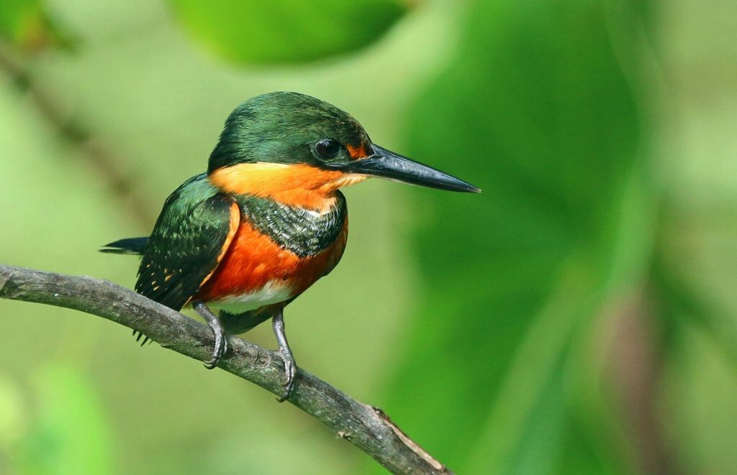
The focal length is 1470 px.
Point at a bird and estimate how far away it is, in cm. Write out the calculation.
Position in the image: (265, 218)
Endpoints: (139, 335), (360, 126)
Span in pixels = sqrt((360 - 139)^2 + (335 - 126)^2) = 304 px
True span ≈ 6.6 cm
Depth = focal length * true span / span in pixels = 1470 * 6.6 / 304 = 31.9 cm
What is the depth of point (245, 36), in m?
0.384
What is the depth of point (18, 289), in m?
0.263
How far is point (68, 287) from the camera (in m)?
0.271
